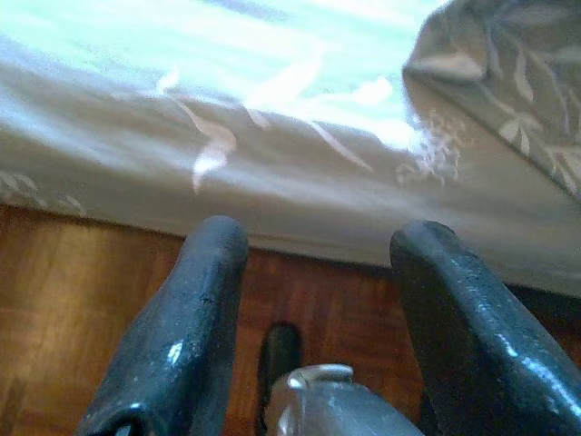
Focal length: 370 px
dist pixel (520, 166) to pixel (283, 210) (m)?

About 0.173m.

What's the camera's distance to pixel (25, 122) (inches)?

About 9.9in.

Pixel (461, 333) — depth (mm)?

About 65mm.

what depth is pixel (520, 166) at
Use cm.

About 25.7cm.

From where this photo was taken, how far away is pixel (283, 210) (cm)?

About 27.6cm.

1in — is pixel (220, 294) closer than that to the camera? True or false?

False.

